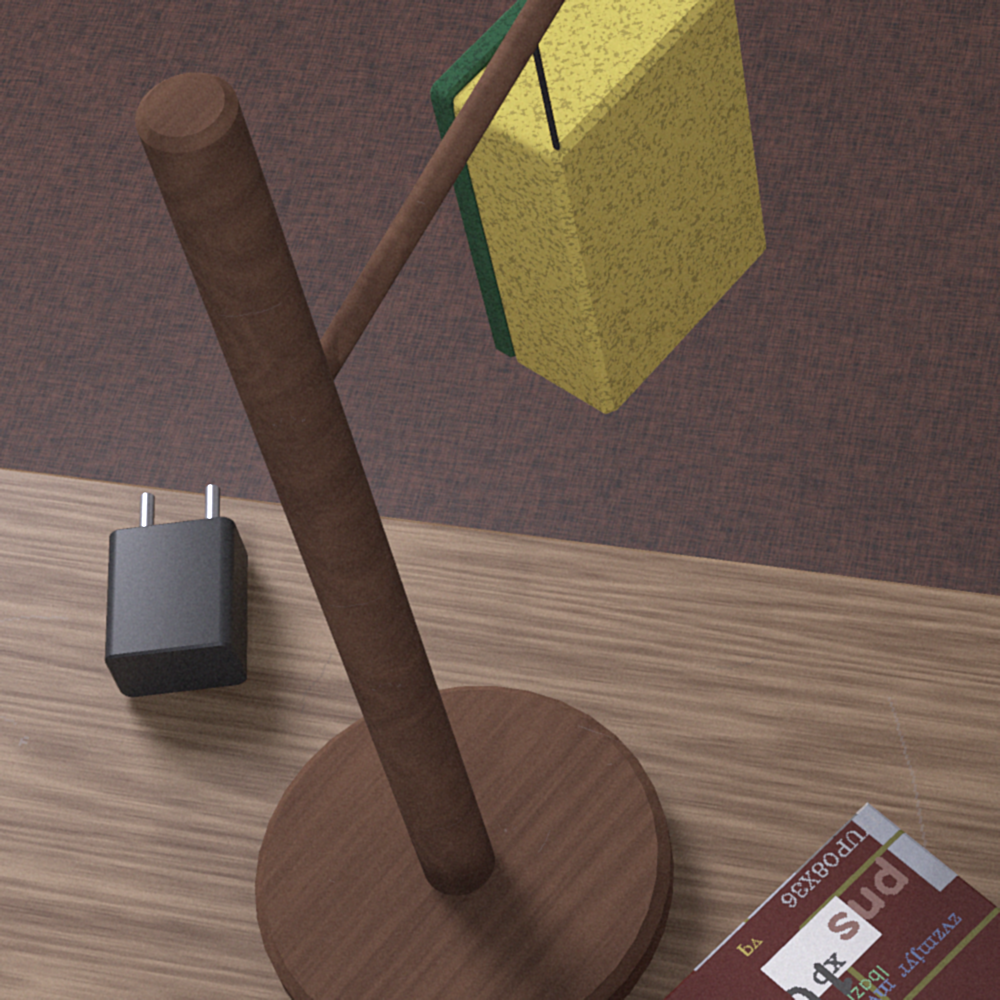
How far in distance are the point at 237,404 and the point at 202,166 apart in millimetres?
1207

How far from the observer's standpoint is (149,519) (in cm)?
85.2

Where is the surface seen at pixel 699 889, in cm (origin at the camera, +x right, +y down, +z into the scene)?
(5.1, 10.0, 77.5)

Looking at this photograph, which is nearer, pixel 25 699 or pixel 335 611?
pixel 335 611

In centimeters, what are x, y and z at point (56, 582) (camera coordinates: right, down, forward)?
(-12.7, 2.4, 86.1)

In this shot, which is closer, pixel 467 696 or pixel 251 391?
pixel 251 391

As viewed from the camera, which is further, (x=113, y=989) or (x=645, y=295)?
(x=113, y=989)

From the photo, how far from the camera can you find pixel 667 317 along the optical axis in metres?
0.717

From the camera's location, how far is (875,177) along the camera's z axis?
5.762 feet

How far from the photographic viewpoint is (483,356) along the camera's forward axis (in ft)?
5.668

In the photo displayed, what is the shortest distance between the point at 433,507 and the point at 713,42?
1.014 metres

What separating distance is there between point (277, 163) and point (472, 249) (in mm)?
1149

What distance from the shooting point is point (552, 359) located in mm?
717

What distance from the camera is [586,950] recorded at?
29.74 inches

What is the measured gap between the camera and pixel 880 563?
1609 mm

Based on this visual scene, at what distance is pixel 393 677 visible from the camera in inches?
26.78

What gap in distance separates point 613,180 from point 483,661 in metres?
0.198

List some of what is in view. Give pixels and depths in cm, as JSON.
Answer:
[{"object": "sponge", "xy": [614, 191], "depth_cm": 66.7}]
